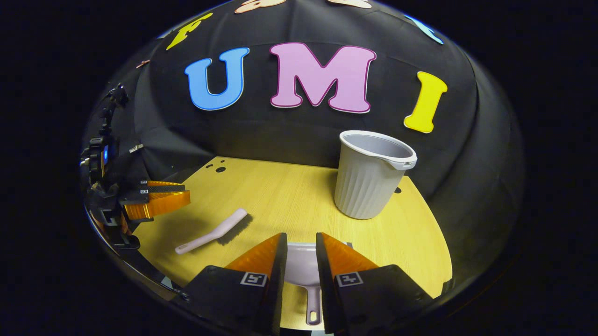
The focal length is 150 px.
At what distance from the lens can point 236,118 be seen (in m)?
0.575

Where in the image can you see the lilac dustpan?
(301,266)

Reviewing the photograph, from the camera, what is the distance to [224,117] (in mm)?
580

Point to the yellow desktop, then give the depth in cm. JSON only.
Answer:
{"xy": [280, 196], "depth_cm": 53.4}

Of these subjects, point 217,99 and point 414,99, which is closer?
point 414,99

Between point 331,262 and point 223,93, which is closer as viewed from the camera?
point 331,262

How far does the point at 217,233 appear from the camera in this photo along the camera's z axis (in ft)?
0.985

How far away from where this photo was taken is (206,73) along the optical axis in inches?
15.56

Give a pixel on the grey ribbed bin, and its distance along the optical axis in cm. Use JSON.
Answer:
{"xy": [373, 172], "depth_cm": 32.4}

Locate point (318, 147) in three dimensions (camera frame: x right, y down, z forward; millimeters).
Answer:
(81, -117, 631)

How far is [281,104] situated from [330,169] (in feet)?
1.335

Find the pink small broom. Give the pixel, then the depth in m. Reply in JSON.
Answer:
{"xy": [215, 231], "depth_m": 0.304}

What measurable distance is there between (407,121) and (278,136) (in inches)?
21.31

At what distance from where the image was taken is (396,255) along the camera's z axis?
28.6 cm

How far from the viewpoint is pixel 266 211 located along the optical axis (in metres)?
0.463

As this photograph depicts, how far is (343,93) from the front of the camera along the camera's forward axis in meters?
0.419

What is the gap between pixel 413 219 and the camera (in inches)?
15.45

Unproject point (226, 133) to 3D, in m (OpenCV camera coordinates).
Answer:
(-0.355, -0.212, 0.644)

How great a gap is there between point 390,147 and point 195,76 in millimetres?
841

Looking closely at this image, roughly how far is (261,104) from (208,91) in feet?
0.849

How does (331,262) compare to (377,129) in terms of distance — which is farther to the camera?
(377,129)
